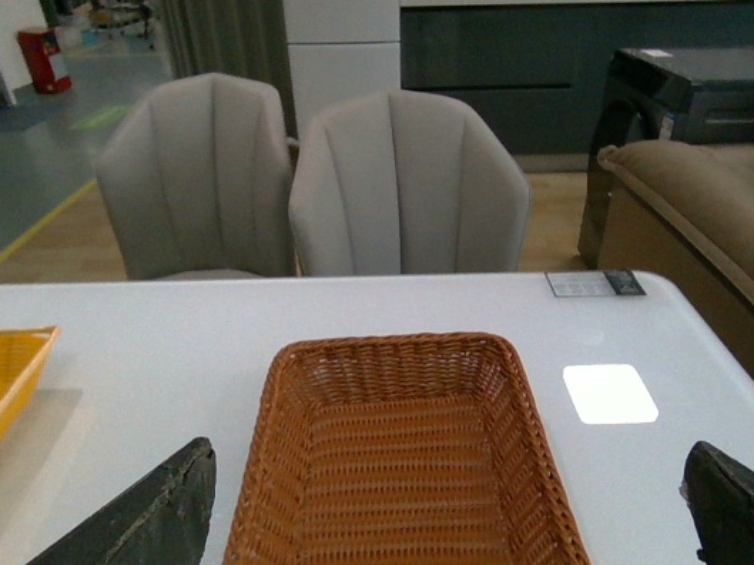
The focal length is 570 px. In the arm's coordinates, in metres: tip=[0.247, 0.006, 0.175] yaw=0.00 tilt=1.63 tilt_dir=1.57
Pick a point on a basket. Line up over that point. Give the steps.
Basket: at (254, 552)
Going straight down, the gripper lands: below the image
Error right in the image ~ -0.120 m
Error up in the image ~ 0.201 m
Image right, in the arm's axes = (cos(yaw), sin(yaw)) = (cos(0.00), sin(0.00)) = (1.000, 0.000)
Image up, in the arm's axes = (-sin(yaw), cos(yaw)) = (0.000, 1.000)
Move = error right * image right + error up * image up = -0.120 * (1.000, 0.000) + 0.201 * (0.000, 1.000) = (-0.120, 0.201) m
New position = tip + move = (0.247, 0.006) + (-0.120, 0.201) = (0.127, 0.207) m
Distance to move = sqrt((-0.120)**2 + 0.201**2) = 0.234 m
Lined up before the move (within 0.02 m)? 0.234 >= 0.02, so no
